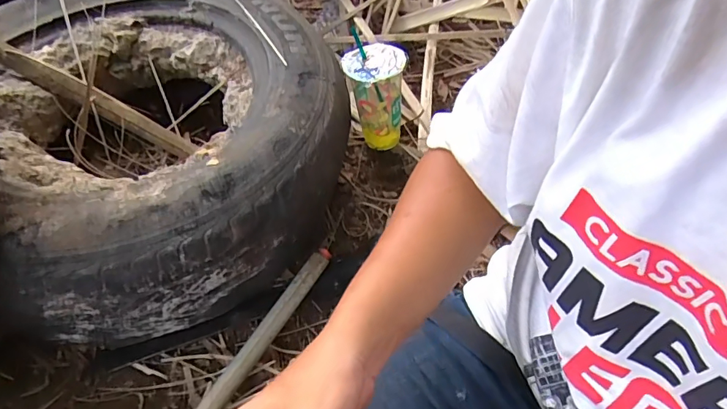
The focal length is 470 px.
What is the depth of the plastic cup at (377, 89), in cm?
73.6
